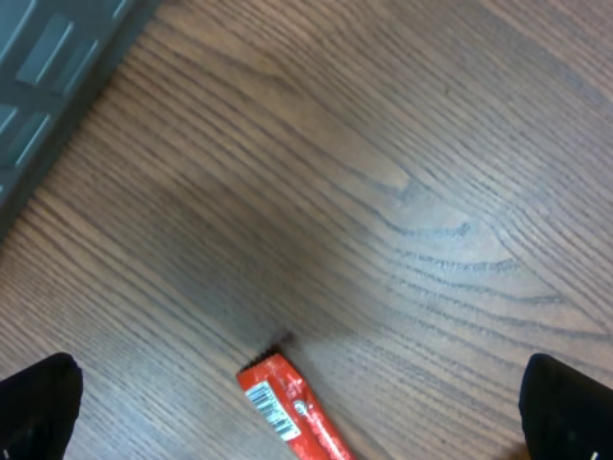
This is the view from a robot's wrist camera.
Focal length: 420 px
How far does point <248, 45> lie from the point of view of this shot, in centimeters?
21.4 cm
What's the distance to point <487, 428> from the camera position, in centimeters?
22.9 cm
How far from the camera would you say the red bar located at <291, 412> is, in centimeters?
21.8 cm
